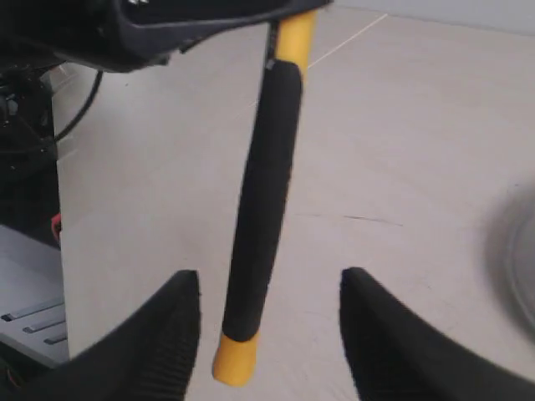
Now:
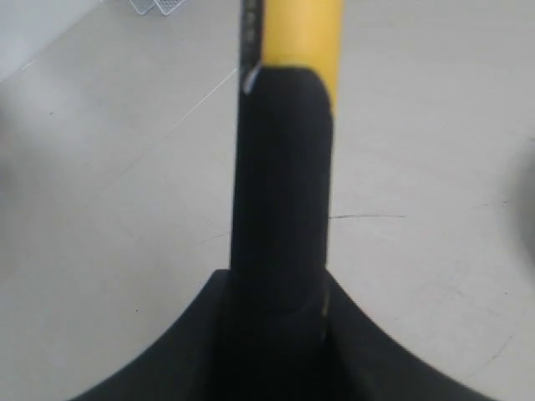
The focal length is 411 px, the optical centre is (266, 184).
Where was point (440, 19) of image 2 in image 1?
[476, 67]
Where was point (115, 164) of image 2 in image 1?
[178, 142]
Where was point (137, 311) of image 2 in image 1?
[182, 261]
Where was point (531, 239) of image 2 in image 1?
[491, 259]
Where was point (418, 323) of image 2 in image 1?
hidden
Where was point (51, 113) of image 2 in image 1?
[126, 85]
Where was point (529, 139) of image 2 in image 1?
[515, 184]
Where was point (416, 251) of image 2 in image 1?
[405, 253]
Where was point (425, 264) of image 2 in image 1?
[409, 264]
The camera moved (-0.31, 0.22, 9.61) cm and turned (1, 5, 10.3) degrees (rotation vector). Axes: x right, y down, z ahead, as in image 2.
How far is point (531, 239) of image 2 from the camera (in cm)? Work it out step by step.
Match in image 1: (491, 259)
Lens distortion: small
Without the rotation = (491, 259) rotated by (-1, -5, -10.3) degrees = (457, 226)
Disparity in x = 457 − 531 = -74 px
Pixels from centre = 457 − 266 = 191 px
Depth = (focal length × move right − pixels from centre × move ahead) ÷ disparity = (411 × (-0.31) − 191 × 9.61) ÷ (-74) = (-127.41 − 1835.51) ÷ (-74) = -1962.92 ÷ (-74) = 26.5 cm
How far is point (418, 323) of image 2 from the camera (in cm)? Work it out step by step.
Match in image 1: hidden, so can't triangulate
Depth by eye ≈ 26.4 cm
